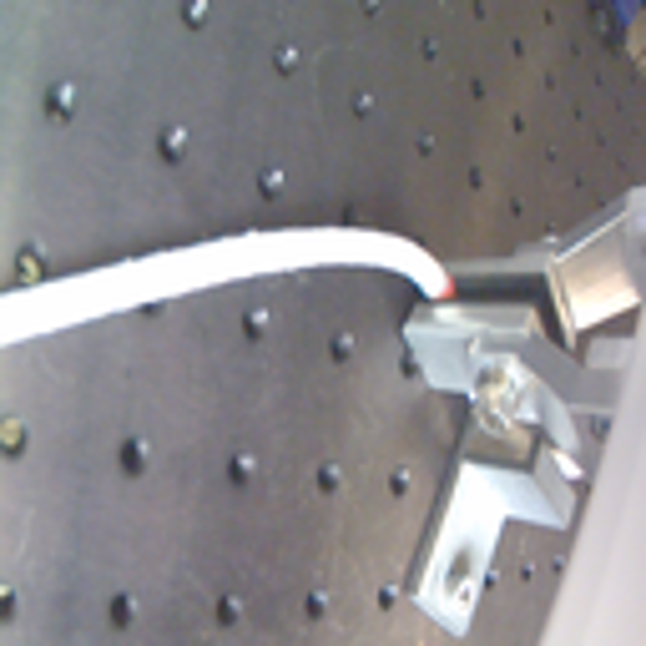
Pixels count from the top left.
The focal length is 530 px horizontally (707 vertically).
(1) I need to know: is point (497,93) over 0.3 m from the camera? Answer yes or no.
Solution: no
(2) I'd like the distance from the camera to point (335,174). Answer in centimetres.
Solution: Its depth is about 13.2 cm.
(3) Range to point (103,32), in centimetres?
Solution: Estimated at 9.8 cm.
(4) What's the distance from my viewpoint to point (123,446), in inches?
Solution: It's 4.0 in away.
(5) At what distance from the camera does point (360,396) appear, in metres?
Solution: About 0.135 m from the camera.
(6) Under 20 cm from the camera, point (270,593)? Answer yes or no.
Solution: yes
